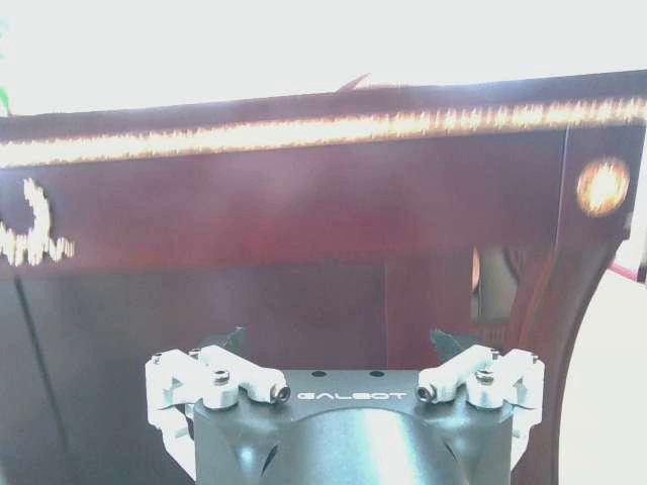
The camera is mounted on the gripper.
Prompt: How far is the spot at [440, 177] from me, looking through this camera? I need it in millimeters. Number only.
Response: 380

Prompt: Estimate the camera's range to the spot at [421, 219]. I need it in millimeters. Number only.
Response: 393

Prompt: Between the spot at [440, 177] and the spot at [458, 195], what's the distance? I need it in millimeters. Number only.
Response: 27

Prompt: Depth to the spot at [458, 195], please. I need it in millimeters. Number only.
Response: 385

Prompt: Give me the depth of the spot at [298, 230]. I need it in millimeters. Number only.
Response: 398

